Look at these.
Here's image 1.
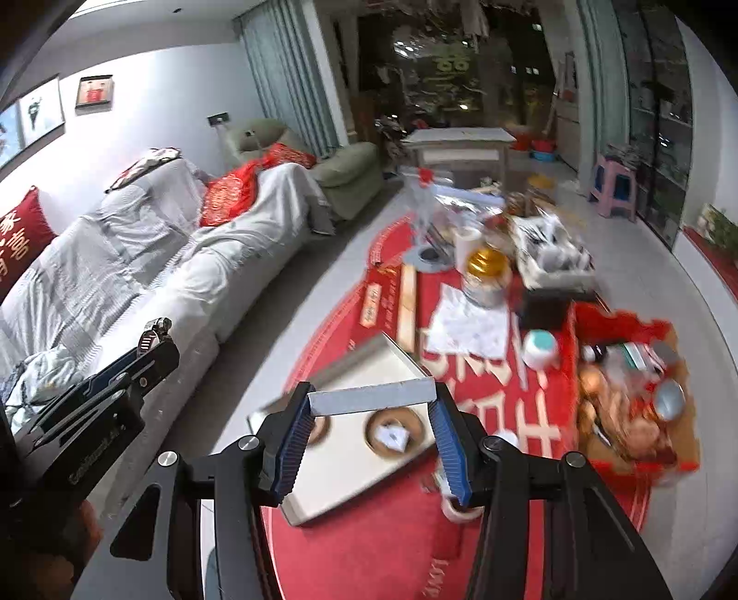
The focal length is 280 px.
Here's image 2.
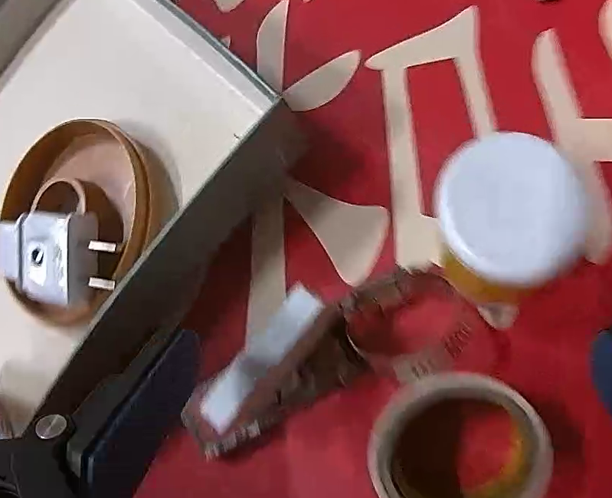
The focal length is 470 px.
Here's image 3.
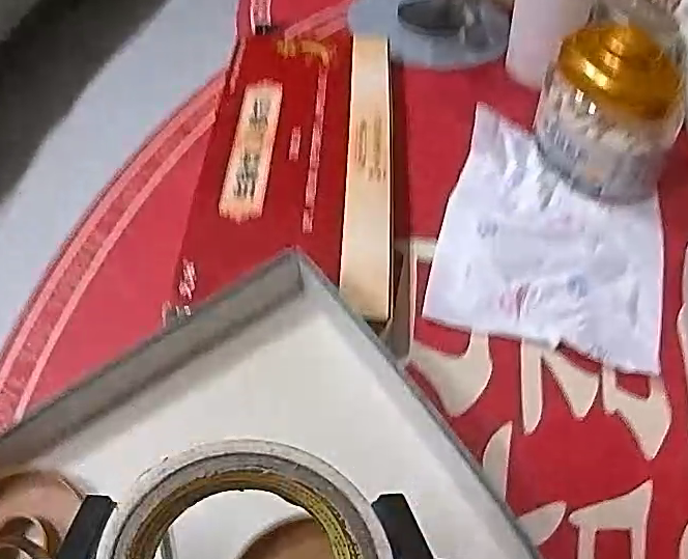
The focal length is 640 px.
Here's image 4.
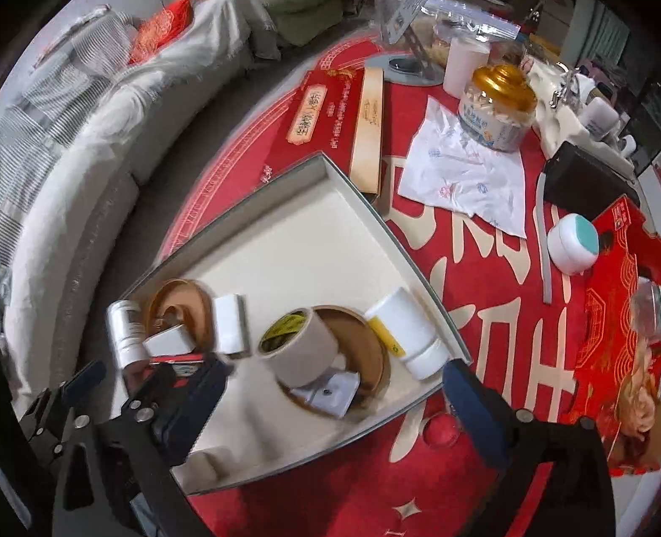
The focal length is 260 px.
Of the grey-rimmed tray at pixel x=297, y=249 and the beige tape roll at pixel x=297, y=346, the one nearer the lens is the beige tape roll.
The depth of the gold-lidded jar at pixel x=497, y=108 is 8.5 in.
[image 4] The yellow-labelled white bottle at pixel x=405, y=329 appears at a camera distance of 6.4 in.
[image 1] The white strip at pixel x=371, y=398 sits 4.1 in from the camera.
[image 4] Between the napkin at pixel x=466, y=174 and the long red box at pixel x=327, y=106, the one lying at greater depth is the long red box.
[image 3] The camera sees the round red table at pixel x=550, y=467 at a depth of 12.6 in.
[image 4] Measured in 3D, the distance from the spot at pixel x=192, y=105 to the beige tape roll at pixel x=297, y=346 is 44.2 in.
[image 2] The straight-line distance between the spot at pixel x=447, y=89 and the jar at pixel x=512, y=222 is 3.9 in.
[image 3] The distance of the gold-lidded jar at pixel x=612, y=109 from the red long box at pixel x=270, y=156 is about 8.9 in.
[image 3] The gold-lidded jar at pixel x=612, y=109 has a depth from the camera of 14.8 in.
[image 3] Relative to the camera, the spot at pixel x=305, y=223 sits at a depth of 15.1 in.
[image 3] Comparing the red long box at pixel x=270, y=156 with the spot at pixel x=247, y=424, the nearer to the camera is the spot at pixel x=247, y=424.
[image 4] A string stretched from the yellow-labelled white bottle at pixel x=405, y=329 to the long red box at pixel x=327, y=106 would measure 11.3 in.
